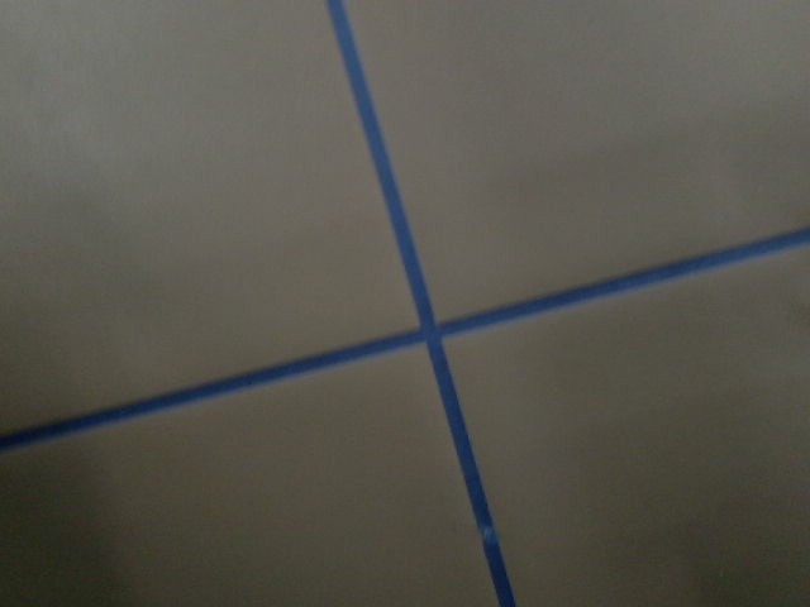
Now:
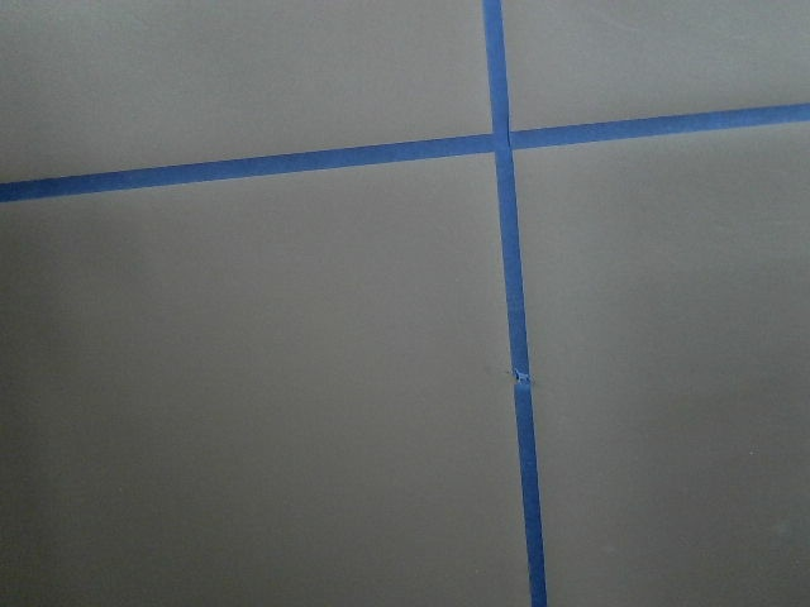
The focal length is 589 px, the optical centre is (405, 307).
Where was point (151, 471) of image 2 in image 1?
out of view
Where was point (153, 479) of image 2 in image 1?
out of view
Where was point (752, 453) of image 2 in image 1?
out of view
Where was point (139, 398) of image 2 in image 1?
out of view
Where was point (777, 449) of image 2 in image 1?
out of view
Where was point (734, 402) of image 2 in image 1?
[654, 586]
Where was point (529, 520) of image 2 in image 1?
out of view
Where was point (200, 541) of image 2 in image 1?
out of view
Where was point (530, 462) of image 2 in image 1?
out of view
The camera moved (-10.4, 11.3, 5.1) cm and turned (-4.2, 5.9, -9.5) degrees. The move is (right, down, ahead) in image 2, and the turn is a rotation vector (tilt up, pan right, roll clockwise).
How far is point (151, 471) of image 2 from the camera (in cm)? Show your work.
In image 1: out of view, so can't triangulate
Estimated depth ~ 34.1 cm
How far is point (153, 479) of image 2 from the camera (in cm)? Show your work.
In image 1: out of view, so can't triangulate
Estimated depth ~ 34.1 cm
